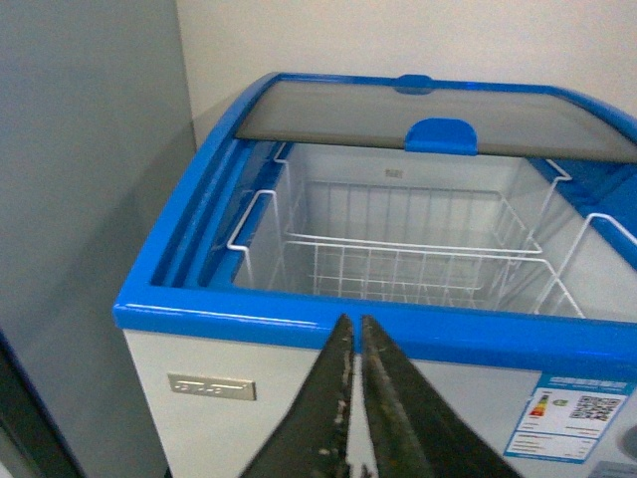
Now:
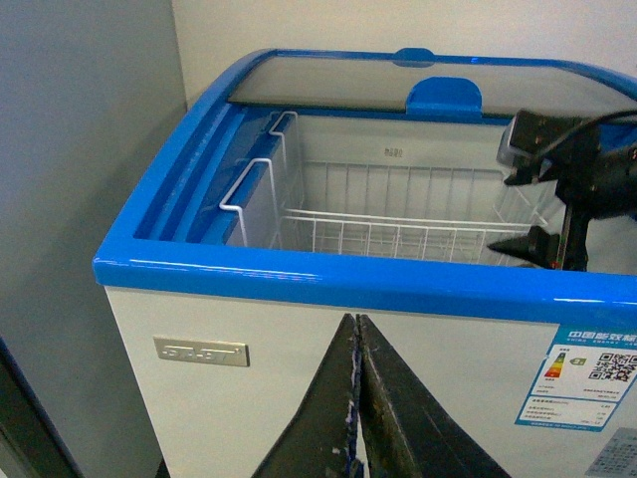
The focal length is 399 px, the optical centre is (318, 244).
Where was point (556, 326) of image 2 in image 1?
[539, 372]
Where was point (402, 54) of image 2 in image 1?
[403, 80]
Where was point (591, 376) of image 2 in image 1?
[573, 416]
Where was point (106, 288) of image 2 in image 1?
[125, 331]
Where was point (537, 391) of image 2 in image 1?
[523, 428]
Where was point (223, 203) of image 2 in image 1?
[231, 242]
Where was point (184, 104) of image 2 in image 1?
[191, 123]
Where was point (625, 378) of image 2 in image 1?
[604, 418]
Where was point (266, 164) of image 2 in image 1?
[270, 196]
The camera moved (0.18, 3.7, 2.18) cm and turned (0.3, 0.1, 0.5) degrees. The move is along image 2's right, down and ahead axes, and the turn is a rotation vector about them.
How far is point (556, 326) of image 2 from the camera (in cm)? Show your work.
Same point in image 1: (539, 372)
Lens distortion: small
Corrected for the turn = (539, 372) rotated by (-0.3, -0.1, -0.5) degrees = (540, 372)
Disparity in y = 372 - 326 = 46 px
Pixels from centre = 372 - 244 = 128 px
Depth = (focal length × move down - pixels from centre × move ahead) / disparity = (399 × 3.7 - 128 × 2.18) / 46 = (1476.3 - 279.04) / 46 = 1197.26 / 46 = 26.0 cm
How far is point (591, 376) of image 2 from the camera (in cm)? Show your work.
Same point in image 1: (573, 416)
Lens distortion: small
Corrected for the turn = (573, 416) rotated by (-0.3, -0.1, -0.5) degrees = (574, 416)
Disparity in y = 416 - 376 = 40 px
Pixels from centre = 416 - 244 = 172 px
Depth = (focal length × move down - pixels from centre × move ahead) / disparity = (399 × 3.7 - 172 × 2.18) / 40 = (1476.3 - 374.96) / 40 = 1101.34 / 40 = 27.5 cm
